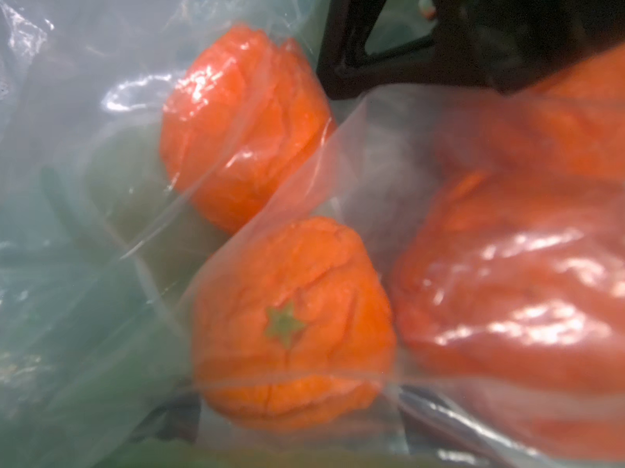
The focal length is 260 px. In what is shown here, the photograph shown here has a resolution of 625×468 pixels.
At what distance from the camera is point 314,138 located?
0.092m

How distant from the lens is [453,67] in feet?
0.214

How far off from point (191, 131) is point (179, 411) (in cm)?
8.2

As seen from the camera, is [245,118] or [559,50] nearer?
[559,50]

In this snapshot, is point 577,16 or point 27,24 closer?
point 577,16

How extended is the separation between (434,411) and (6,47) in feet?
0.859

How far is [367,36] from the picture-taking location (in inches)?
3.78

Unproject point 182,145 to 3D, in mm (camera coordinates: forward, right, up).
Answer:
(85, -43, 27)

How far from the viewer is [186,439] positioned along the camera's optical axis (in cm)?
8.0

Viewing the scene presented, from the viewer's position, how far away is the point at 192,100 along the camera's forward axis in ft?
0.276

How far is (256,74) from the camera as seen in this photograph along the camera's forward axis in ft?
0.290

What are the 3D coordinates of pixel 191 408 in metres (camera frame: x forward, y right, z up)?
(0.081, -0.038, -0.052)

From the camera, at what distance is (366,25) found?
9.4 cm

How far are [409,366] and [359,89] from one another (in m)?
0.091

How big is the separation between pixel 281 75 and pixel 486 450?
0.396 feet

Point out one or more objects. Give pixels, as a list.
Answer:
- green star stem [290,323]

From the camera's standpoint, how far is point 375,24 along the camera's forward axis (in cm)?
9.8

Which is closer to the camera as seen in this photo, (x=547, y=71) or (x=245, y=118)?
(x=547, y=71)
